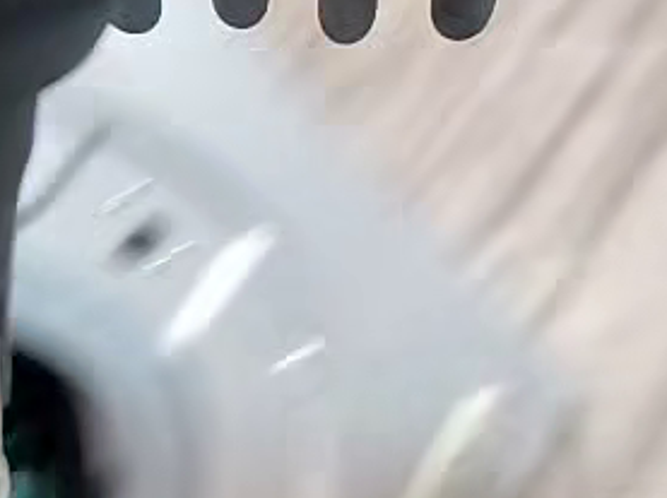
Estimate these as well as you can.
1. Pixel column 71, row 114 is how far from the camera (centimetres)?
Close to 25.4 centimetres.
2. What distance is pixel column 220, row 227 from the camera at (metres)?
Pixel column 220, row 227 sits about 0.304 metres away.
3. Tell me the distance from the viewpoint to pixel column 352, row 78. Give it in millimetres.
The depth is 321 millimetres.
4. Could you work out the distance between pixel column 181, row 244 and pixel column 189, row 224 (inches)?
0.3 inches
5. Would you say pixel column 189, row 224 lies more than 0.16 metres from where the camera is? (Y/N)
Y
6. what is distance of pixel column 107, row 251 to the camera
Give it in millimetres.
That's 283 millimetres.
